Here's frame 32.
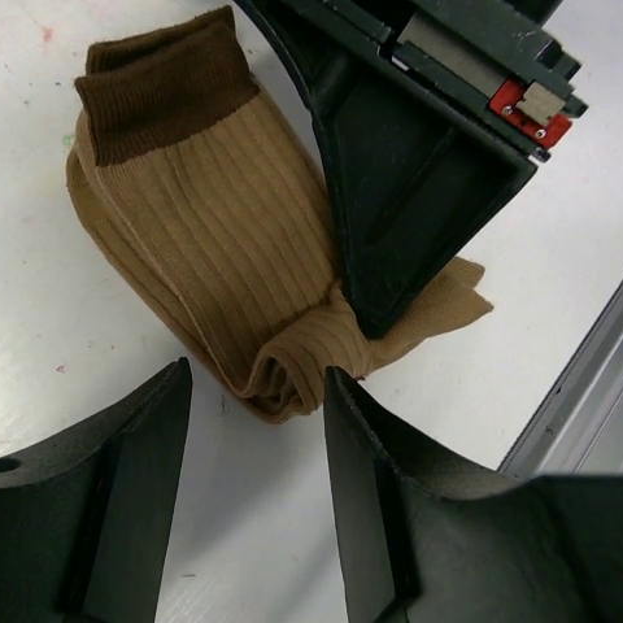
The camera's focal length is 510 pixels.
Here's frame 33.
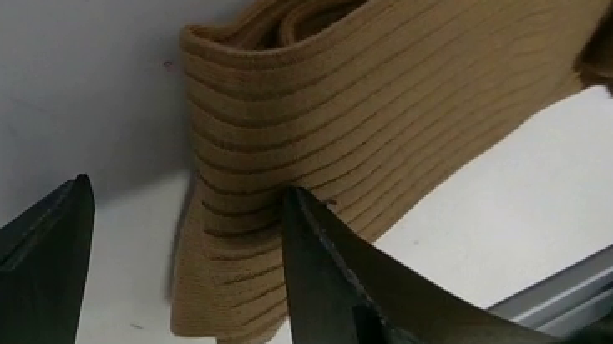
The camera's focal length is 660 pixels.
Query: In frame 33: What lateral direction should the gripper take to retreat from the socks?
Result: Left.
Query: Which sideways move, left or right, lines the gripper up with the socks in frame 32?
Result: Left.
